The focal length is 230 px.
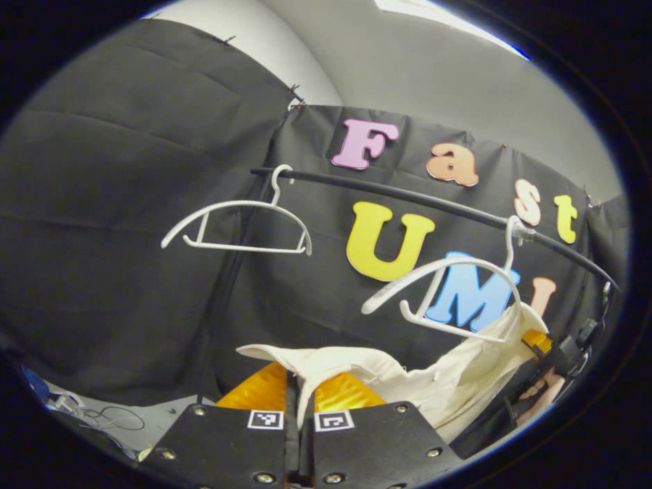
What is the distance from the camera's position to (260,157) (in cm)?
104.4

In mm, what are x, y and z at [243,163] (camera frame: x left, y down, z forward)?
(397, -460, 967)

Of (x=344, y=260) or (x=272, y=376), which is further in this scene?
(x=344, y=260)

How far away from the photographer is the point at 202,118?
695 mm

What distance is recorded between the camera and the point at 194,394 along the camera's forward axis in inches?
35.15

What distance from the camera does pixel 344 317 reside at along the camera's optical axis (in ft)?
2.775

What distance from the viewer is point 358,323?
2.729 feet

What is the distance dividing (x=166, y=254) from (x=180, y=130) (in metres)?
0.585

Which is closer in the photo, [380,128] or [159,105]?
[159,105]

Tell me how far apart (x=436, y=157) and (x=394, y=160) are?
226 mm

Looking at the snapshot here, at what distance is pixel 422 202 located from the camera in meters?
0.345

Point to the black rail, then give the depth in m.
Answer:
[409,194], 0.355 m

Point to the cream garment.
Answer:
(409, 378)

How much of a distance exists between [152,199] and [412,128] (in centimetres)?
128.5

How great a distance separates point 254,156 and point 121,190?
2.262 ft

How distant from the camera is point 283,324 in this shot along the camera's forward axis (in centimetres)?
88.6

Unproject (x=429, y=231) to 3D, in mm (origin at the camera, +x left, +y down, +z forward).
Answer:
(-427, -63, 839)

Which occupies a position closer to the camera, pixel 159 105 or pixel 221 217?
pixel 159 105

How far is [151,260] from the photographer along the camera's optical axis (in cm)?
65.8
